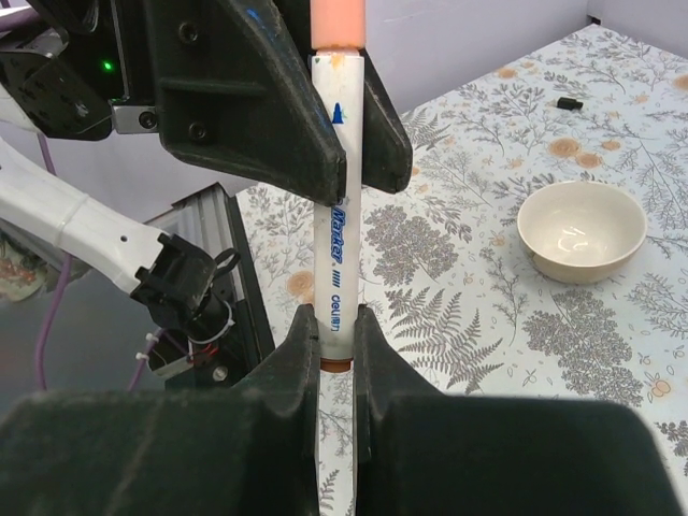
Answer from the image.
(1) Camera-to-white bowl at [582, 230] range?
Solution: It's about 18.2 inches away.
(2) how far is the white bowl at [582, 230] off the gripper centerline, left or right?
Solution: Around 10.3 inches to the right.
